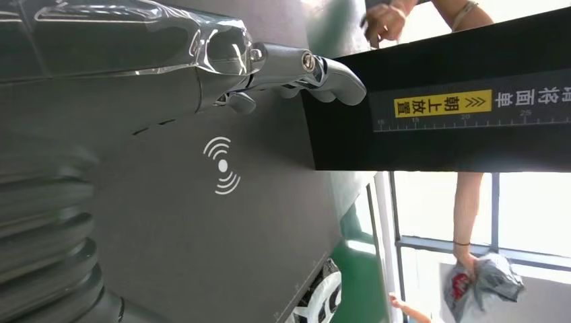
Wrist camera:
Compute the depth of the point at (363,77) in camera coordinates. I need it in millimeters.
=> 300mm
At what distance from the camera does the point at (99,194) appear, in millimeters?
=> 163mm
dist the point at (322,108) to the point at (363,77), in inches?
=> 2.3in
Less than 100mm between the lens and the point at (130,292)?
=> no
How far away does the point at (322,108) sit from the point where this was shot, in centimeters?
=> 33.7cm
